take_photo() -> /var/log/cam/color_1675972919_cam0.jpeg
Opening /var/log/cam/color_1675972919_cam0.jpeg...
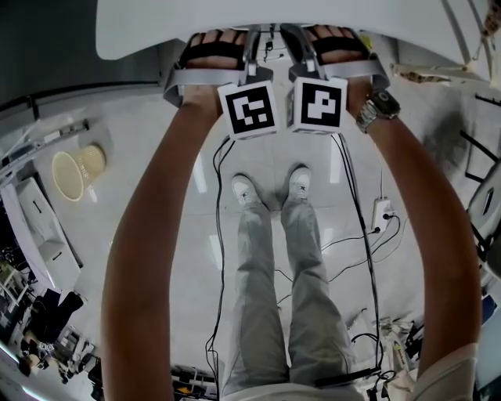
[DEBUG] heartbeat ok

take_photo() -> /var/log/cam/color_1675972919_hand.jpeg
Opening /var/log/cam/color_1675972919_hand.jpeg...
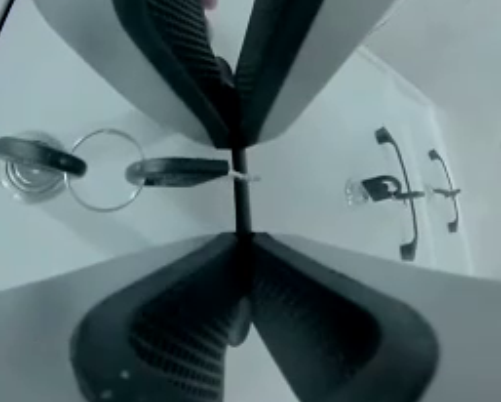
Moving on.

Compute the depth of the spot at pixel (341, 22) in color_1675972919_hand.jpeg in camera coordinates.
About 66 mm.

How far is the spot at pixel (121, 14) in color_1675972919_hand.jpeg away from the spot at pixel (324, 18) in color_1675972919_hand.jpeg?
About 53 mm.

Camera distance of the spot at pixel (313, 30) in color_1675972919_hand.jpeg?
About 67 mm.

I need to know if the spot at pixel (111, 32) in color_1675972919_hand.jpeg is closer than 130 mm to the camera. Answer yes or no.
Yes.

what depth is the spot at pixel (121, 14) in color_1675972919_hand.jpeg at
About 59 mm.

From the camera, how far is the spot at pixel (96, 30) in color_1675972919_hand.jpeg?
About 62 mm.

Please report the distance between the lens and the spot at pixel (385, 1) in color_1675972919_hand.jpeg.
About 60 mm.

